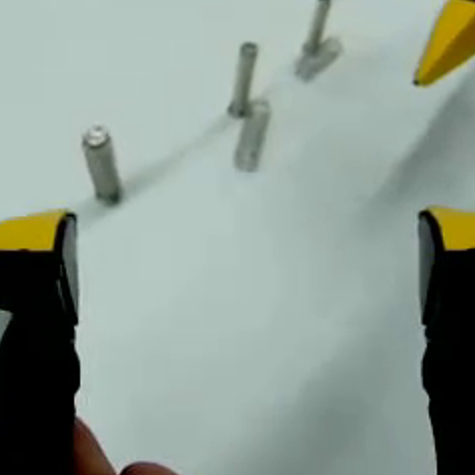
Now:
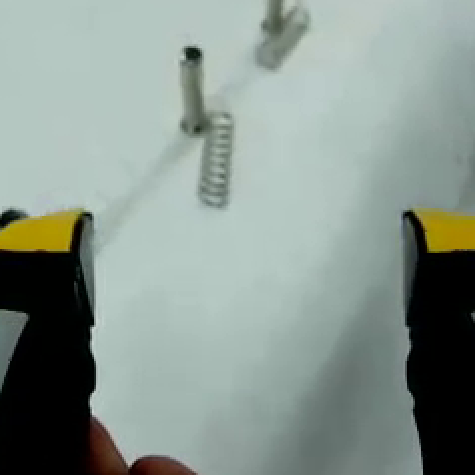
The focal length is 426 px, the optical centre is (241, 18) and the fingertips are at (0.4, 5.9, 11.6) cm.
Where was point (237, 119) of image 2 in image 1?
[273, 113]
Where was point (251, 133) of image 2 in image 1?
[283, 127]
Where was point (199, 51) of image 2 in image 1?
[255, 47]
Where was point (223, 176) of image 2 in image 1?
[255, 155]
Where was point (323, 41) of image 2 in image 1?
[352, 67]
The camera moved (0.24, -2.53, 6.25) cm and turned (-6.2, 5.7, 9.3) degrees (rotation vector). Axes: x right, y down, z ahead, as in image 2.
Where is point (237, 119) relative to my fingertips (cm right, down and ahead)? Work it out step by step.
Match in image 1: (273, 113)
Lens distortion: small
Without the rotation = (273, 113) rotated by (6.2, -5.7, -9.3) degrees = (241, 63)
Disparity in y = 63 − 119 = -56 px
Pixels from centre = 63 − 18 = 45 px
Depth = (focal length × move down − pixels from centre × move ahead) / disparity = (426 × (-2.53) − 45 × 6.25) / (-56) = (-1077.78 − 281.25) / (-56) = -1359.03 / (-56) = 24.3 cm
Right of the camera = (x − centre x) × depth / focal length = (237 − 241) × 24.3 / 426 = -0.2 cm
Down from the camera = (y − centre y) × depth / focal length = (119 − 18) × 24.3 / 426 = 5.8 cm
Offset = (right, down, depth) − fingertips = (-0.2, 5.8, 24.3) − (0.4, 5.9, 11.6) = (-0.6, -0.1, 12.7) cm
Between the fingers? no
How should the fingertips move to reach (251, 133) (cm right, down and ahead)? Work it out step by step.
Match in image 1: (283, 127)
Lens distortion: small
Without the rotation = (283, 127) rotated by (6.2, -5.7, -9.3) degrees = (253, 74)
Disparity in y = 74 − 133 = -59 px
Pixels from centre = 74 − 18 = 56 px
Depth = (focal length × move down − pixels from centre × move ahead) / disparity = (426 × (-2.53) − 56 × 6.25) / (-59) = (-1077.78 − 350) / (-59) = -1427.78 / (-59) = 24.2 cm
Right of the camera ≈ 0.6 cm
Down from the camera ≈ 6.7 cm
Offset = (right, down, depth) − fingertips = (0.6, 6.7, 24.2) − (0.4, 5.9, 11.6) = (0.2, 0.8, 12.6) cm
Between the fingers? no
